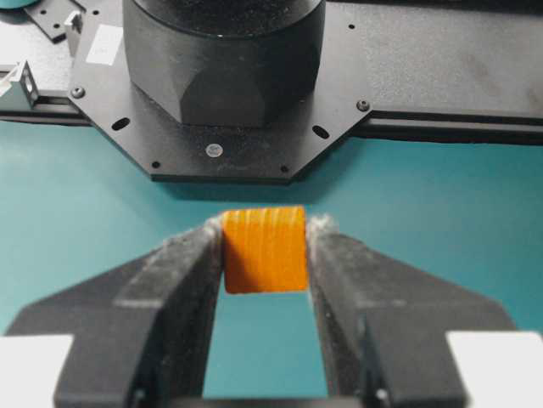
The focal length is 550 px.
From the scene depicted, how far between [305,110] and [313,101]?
0.035ft

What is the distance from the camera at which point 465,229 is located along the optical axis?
0.350 meters

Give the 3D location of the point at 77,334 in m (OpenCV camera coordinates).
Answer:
(-0.028, 0.018, 0.080)

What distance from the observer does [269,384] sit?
0.284 metres

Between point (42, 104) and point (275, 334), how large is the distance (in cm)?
21.6

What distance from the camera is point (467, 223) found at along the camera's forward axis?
0.353 meters

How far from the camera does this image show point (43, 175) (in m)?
0.343

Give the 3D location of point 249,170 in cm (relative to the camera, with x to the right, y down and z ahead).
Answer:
(-1.2, -2.5, 33.8)

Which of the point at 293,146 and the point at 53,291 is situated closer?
the point at 53,291

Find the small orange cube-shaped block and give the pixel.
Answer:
[264, 248]

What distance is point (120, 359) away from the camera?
0.078m

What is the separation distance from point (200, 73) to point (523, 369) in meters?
0.268

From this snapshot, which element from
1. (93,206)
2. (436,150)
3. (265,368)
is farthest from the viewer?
(436,150)

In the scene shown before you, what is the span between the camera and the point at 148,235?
0.327m

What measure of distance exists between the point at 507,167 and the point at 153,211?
0.797 ft

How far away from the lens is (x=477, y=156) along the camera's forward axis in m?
0.386

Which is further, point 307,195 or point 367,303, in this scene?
point 307,195

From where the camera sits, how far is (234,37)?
0.295 meters
